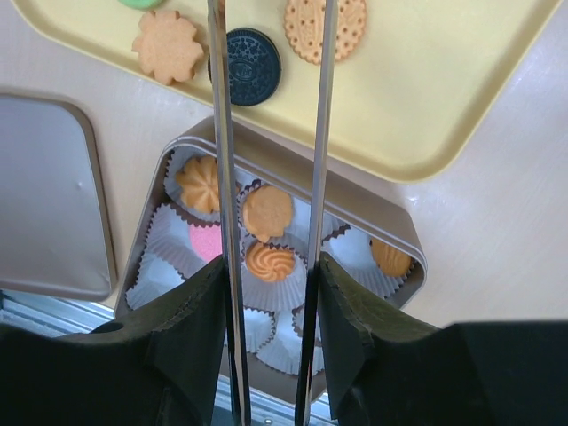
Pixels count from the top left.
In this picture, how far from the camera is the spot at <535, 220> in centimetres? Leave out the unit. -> 25.6
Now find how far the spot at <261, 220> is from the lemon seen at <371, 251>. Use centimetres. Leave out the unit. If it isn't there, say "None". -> None
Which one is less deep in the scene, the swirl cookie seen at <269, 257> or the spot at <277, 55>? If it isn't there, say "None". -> spot at <277, 55>
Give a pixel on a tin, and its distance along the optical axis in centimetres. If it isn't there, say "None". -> <359, 193>, 25.1 centimeters
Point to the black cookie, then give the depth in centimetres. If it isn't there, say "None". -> <252, 55>, 21.5 centimeters
